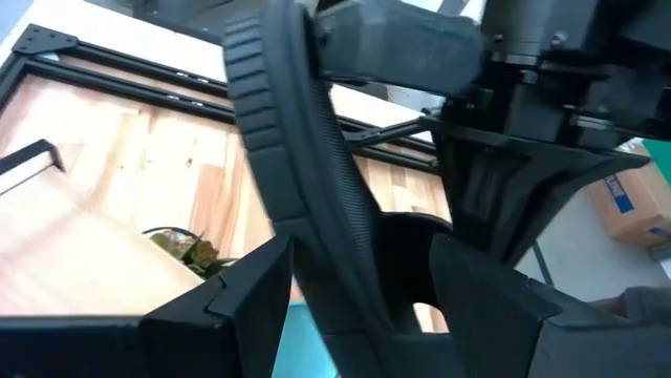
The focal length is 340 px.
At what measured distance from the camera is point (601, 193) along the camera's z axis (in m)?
2.88

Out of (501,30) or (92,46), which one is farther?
(92,46)

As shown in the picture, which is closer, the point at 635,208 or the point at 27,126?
the point at 27,126

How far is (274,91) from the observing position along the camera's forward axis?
0.10 m

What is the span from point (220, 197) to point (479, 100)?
0.43 m

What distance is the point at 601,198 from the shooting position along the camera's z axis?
9.430 feet

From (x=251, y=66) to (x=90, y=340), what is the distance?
0.09 meters

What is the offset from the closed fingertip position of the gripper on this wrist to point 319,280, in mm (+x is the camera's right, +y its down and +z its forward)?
(-16, 11, 4)

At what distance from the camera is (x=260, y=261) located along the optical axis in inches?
3.16

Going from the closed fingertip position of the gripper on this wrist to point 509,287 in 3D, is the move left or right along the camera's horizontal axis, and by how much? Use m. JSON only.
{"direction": "right", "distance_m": 0.025}

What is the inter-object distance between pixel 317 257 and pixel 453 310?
0.04 meters

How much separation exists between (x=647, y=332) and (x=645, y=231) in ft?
11.50

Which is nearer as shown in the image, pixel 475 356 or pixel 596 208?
pixel 475 356

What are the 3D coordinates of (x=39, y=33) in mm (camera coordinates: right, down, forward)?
(-425, -226, 479)

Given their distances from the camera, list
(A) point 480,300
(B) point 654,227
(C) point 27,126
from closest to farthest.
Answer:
1. (A) point 480,300
2. (C) point 27,126
3. (B) point 654,227

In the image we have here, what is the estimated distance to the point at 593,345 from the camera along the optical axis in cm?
4.7

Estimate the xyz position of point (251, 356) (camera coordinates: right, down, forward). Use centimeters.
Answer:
(-1.7, 3.2, 6.5)

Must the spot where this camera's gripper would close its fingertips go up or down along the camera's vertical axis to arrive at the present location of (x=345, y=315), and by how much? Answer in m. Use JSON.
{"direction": "down", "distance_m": 0.023}

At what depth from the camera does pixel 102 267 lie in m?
0.26

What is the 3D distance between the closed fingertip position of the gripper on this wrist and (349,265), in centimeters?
0.8

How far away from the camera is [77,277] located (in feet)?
0.82

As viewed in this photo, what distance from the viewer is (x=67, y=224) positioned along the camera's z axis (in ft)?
0.88

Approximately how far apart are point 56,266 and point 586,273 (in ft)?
9.39

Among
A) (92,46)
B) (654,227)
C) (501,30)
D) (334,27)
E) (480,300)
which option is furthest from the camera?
(654,227)

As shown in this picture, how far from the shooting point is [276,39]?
0.330ft

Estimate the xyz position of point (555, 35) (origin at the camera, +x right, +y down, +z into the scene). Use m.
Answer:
(0.072, -0.052, 0.111)

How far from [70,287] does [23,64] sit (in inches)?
15.25
